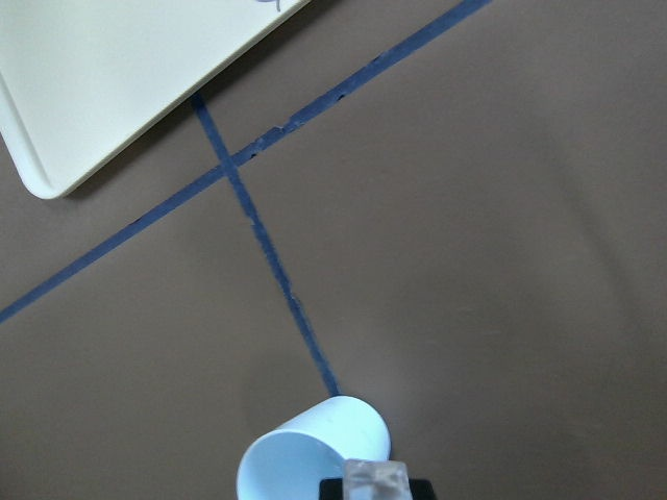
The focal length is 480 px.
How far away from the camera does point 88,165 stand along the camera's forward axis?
1.274ft

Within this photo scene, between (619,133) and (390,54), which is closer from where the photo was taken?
(619,133)

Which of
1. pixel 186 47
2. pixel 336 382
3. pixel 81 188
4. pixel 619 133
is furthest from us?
pixel 81 188

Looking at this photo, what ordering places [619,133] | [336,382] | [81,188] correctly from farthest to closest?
[81,188], [336,382], [619,133]

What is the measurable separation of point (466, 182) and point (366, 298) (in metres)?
0.098

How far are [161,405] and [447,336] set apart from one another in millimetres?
237

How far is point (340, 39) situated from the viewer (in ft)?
1.043

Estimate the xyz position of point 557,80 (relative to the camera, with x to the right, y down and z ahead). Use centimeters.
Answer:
(12.7, -9.6, 27.5)

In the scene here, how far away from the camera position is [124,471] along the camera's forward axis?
1.322 ft

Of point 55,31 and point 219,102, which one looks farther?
point 55,31

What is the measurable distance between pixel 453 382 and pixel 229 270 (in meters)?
0.176

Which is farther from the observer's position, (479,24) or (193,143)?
(193,143)

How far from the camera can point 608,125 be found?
268 millimetres

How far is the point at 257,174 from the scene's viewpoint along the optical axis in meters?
0.344

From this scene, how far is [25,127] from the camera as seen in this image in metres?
0.420

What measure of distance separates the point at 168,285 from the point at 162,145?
10.9 centimetres

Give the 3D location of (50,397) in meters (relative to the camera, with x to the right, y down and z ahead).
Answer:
(-0.253, 0.133, 0.428)

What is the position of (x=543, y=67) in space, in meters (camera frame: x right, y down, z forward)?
(0.120, -0.104, 0.277)

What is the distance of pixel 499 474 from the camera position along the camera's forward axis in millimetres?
298

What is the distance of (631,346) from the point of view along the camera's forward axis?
27.0 cm

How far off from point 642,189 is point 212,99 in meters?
0.285

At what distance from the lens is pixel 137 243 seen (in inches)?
15.16

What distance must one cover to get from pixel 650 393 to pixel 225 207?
293 mm
